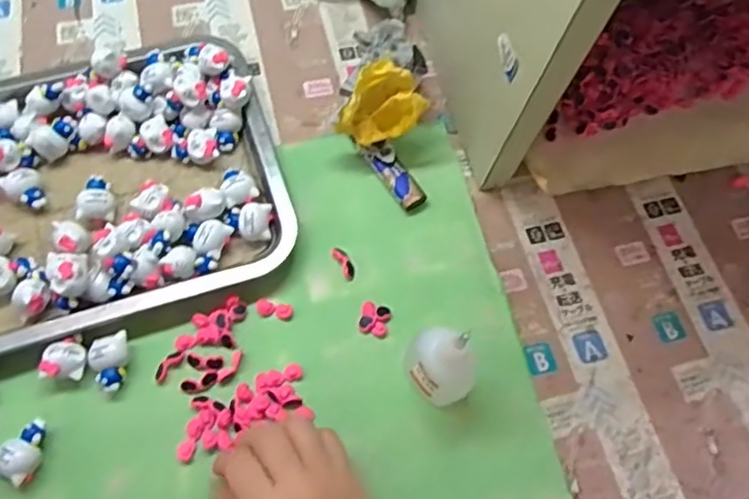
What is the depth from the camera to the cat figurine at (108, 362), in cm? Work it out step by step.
Edge pixels: (109, 334), (109, 395)
Real size across the view: about 3.8 cm
Size in the image = 395 - 334 = 61 px
Focal length: about 620 px
Distance from the camera = focal length * real size / size in the image = 620 * 3.8 / 61 = 38.6 cm
